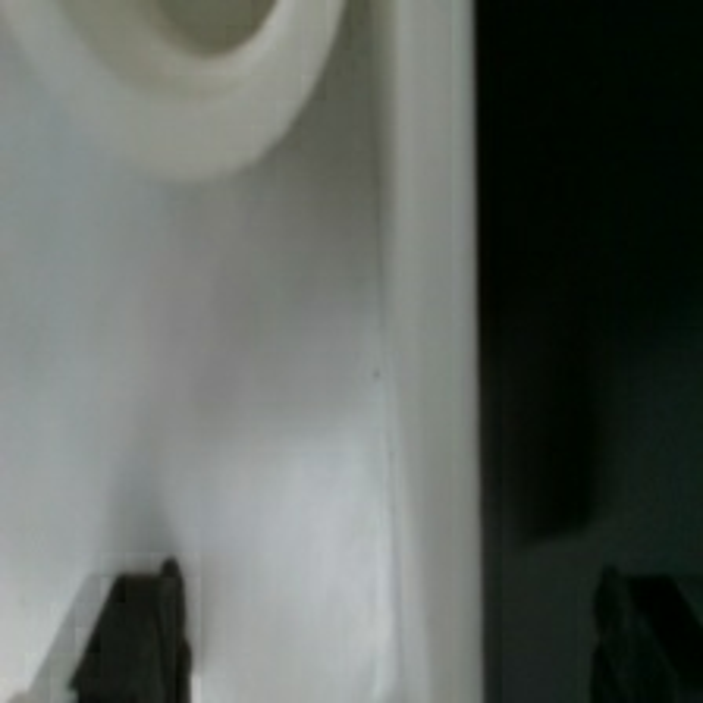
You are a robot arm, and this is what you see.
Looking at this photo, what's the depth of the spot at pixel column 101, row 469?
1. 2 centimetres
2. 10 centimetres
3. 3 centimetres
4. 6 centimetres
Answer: 2
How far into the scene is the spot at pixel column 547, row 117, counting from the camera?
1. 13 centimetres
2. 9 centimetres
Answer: 2
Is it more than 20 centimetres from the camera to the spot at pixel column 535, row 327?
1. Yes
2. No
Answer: 2
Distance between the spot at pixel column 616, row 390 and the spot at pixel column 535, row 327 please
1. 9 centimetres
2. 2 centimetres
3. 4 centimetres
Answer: 2
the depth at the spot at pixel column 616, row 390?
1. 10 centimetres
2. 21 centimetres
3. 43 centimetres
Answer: 1
